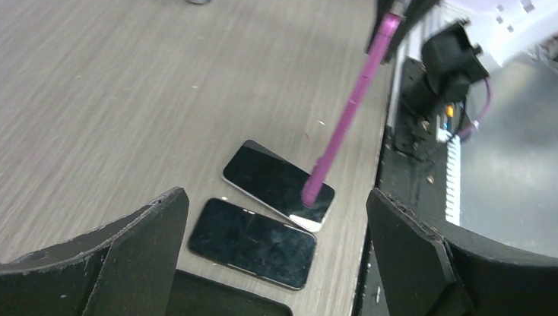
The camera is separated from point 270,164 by 44.5 centimetres.
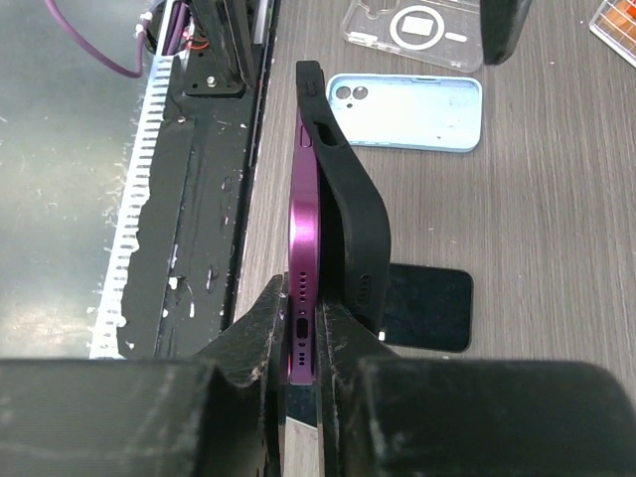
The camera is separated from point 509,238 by 38.4 centimetres.
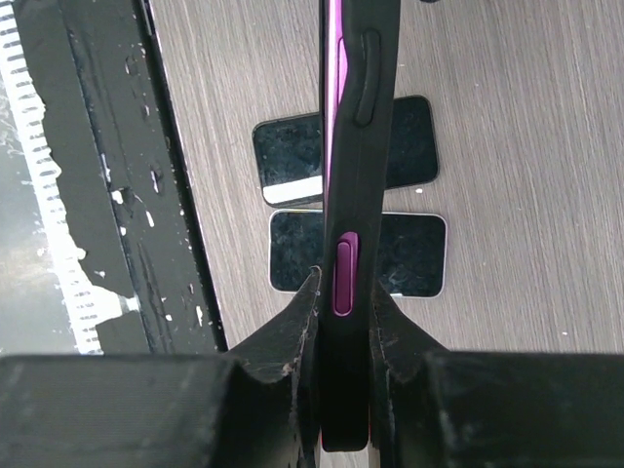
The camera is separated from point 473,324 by 34.8 centimetres.
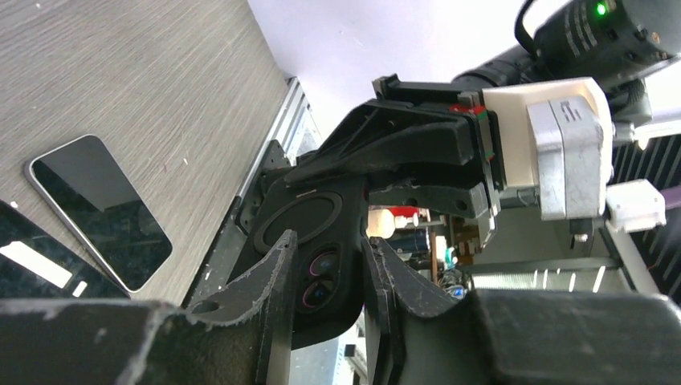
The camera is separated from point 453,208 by 20.4 centimetres.
